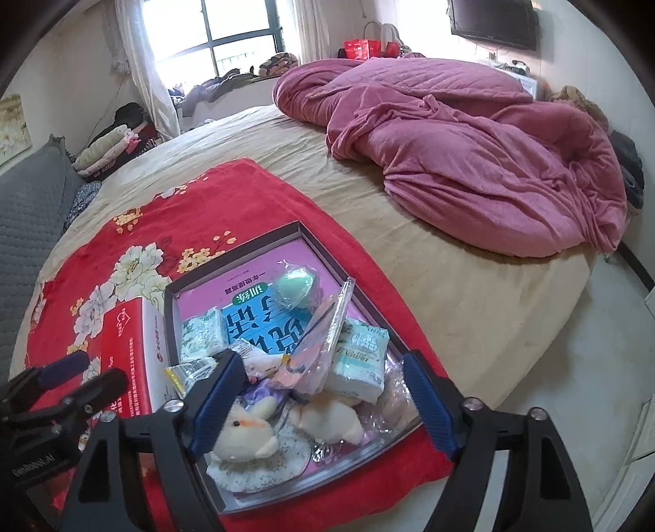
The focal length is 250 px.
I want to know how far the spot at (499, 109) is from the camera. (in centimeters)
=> 34.7 centimeters
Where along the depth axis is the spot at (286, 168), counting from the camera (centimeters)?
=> 58.2 centimeters
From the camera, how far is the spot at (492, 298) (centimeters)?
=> 27.4 centimeters
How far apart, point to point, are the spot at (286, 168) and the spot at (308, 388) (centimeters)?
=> 56.6 centimeters
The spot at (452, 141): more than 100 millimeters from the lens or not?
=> yep
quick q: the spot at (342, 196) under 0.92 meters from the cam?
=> yep
